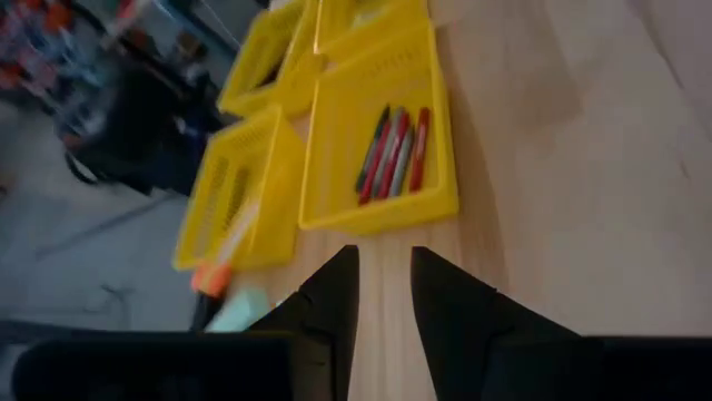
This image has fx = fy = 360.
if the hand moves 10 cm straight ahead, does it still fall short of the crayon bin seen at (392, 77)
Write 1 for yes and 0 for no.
1
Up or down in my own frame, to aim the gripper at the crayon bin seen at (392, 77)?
Up.
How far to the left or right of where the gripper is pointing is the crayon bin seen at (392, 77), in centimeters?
Right 1.8 cm.
